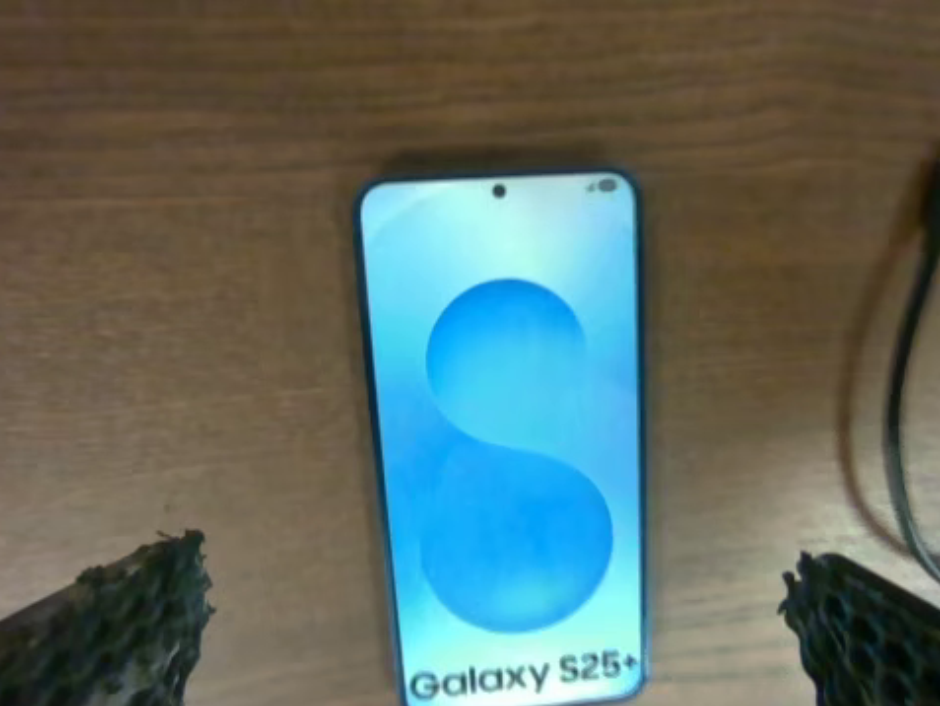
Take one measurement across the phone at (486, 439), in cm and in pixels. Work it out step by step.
True span ~ 7.5 cm
Edges: (375, 442), (643, 437)
Span in the image = sqrt((643 - 375)**2 + (442 - 437)**2) = 268 px
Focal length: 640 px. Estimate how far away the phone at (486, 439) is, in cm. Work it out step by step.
Distance = focal length * true span / span in the image = 640 * 7.5 / 268 = 17.9 cm
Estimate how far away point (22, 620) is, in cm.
6.9
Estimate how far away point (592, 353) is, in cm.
17.6
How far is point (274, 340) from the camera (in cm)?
17.3
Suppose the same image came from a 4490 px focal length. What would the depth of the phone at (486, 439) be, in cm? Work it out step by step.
Distance = focal length * true span / span in the image = 4490 * 7.5 / 268 = 125.7 cm
